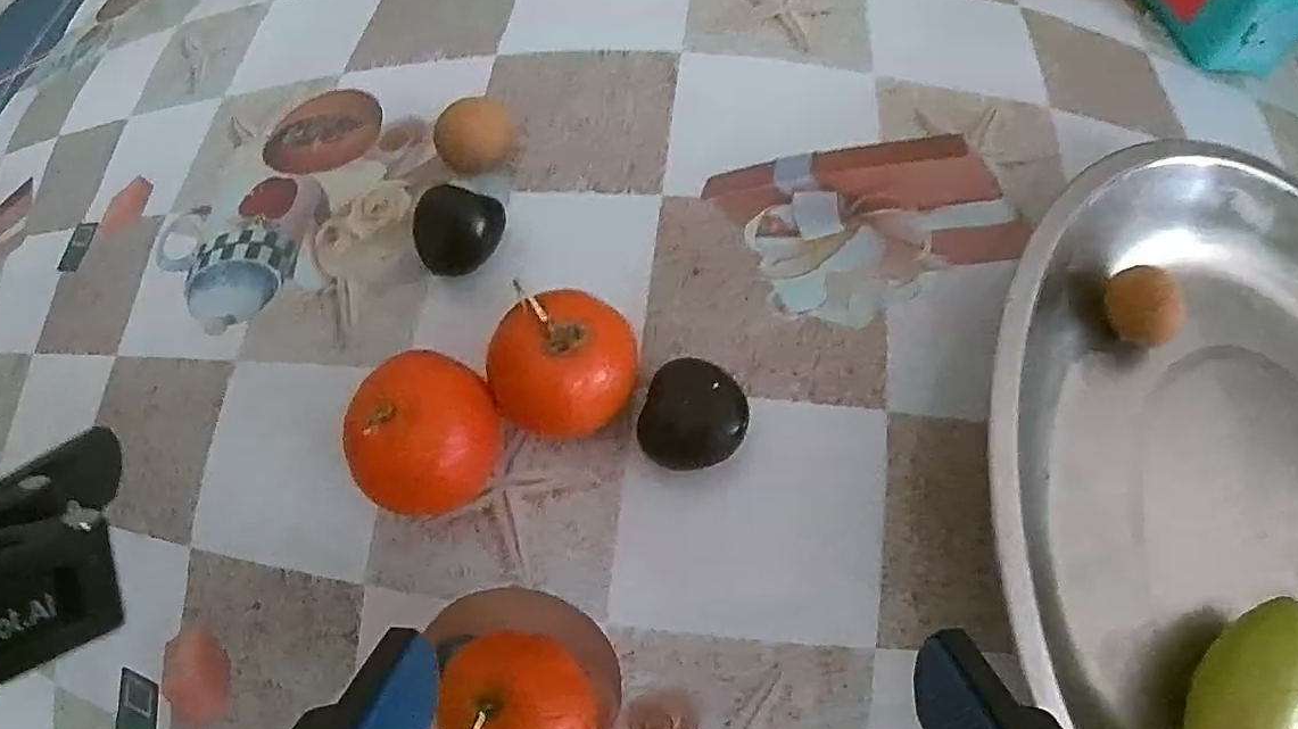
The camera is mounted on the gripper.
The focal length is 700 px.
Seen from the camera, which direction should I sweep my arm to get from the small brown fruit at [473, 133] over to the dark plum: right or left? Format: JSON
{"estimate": "right"}
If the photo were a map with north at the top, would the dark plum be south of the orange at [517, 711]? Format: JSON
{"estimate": "no"}
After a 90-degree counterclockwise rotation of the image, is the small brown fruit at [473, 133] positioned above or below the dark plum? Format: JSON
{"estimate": "below"}
